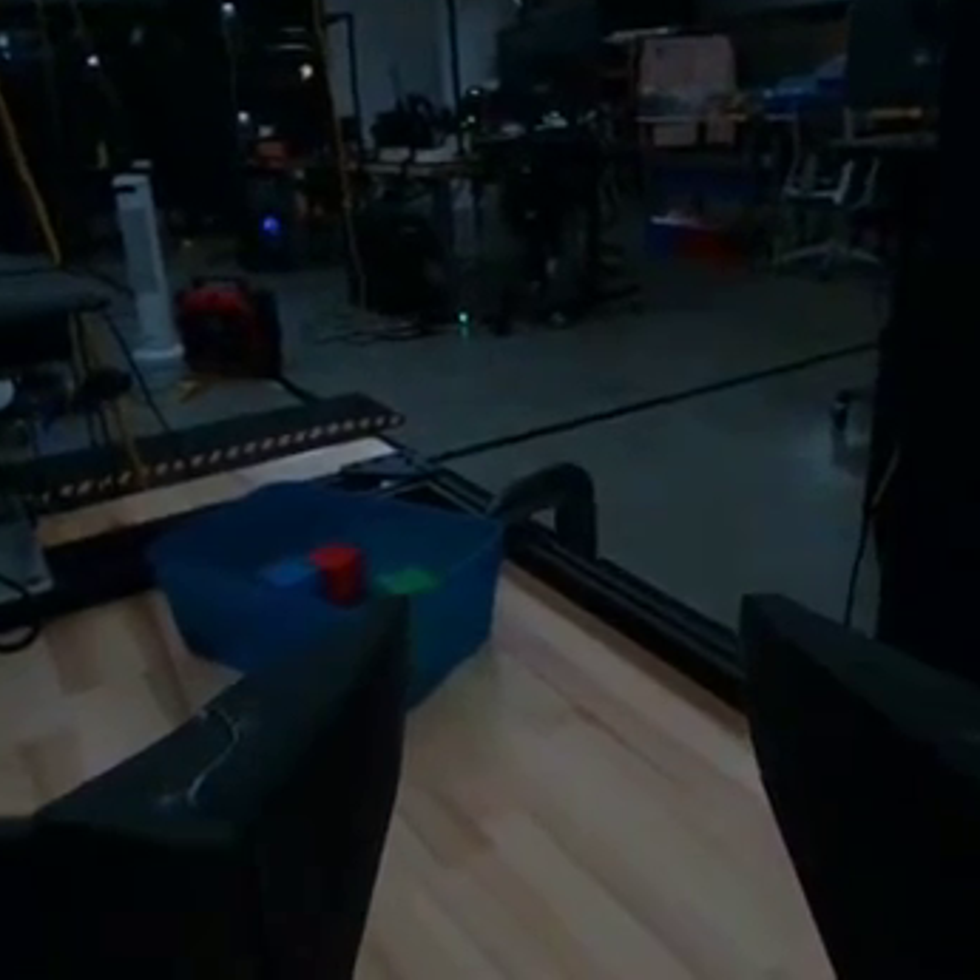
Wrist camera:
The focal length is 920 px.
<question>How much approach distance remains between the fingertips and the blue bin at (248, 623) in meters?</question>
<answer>0.356 meters</answer>
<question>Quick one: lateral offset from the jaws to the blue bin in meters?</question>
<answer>left 0.149 meters</answer>
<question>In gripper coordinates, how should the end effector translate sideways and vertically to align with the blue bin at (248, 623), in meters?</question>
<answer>left 0.149 meters, down 0.204 meters</answer>
